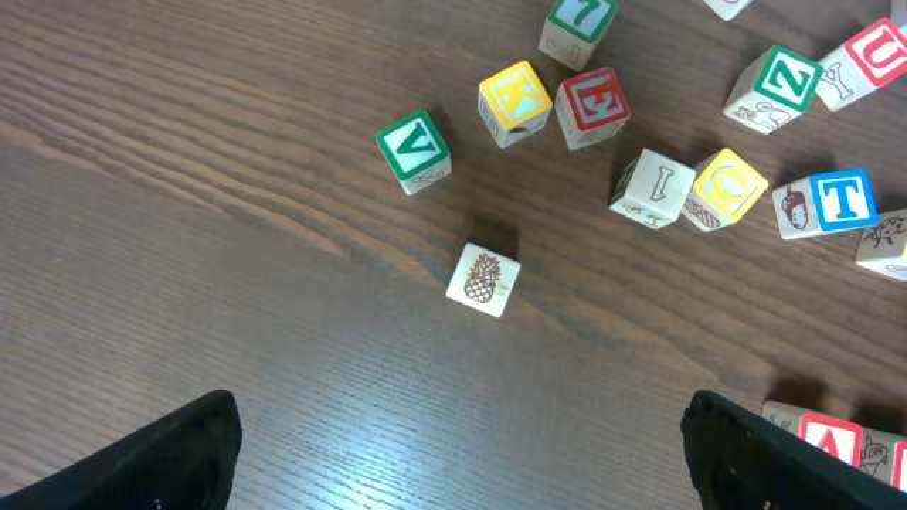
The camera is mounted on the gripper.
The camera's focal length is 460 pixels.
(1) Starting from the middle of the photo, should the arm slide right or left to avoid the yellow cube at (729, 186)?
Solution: Left
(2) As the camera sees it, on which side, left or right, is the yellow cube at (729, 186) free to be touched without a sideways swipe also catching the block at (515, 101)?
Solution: Right
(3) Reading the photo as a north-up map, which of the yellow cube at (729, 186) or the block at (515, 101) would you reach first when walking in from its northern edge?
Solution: The block
